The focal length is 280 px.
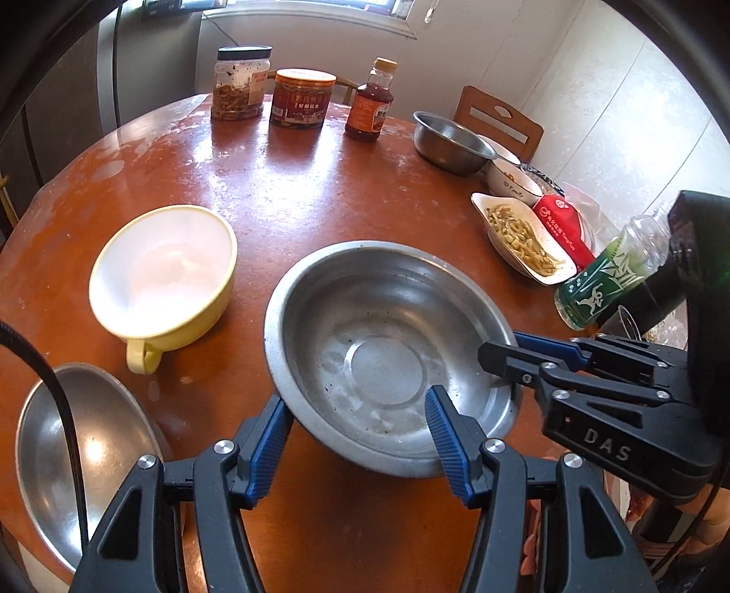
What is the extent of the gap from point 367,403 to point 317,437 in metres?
0.057

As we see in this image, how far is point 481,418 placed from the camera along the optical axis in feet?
0.458

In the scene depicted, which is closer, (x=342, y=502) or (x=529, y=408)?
(x=342, y=502)

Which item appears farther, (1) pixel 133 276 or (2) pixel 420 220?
(2) pixel 420 220

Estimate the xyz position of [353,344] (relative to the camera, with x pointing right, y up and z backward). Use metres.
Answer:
(-0.006, -0.016, -0.172)

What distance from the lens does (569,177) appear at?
75.8 centimetres

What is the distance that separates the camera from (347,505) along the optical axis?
149 mm

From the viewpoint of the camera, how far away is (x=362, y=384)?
0.160 metres

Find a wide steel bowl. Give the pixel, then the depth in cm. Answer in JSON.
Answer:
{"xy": [383, 351], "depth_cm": 17.6}

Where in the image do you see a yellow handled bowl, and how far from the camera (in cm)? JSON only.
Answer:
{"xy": [164, 273], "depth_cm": 18.8}

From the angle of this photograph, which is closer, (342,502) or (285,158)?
(342,502)

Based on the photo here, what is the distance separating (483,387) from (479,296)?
0.200 feet

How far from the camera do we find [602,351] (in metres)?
0.122

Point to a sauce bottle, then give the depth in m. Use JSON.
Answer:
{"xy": [369, 105], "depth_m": 0.345}

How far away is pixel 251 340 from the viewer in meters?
0.187

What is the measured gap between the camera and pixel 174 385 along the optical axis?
6.04 inches

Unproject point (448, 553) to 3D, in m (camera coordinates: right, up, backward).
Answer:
(0.062, -0.169, -0.142)

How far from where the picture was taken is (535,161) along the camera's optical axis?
92.9 centimetres

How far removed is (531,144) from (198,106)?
124.4cm

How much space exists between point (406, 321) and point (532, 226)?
1.135 ft

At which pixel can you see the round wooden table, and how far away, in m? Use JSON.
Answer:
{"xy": [292, 192], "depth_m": 0.281}
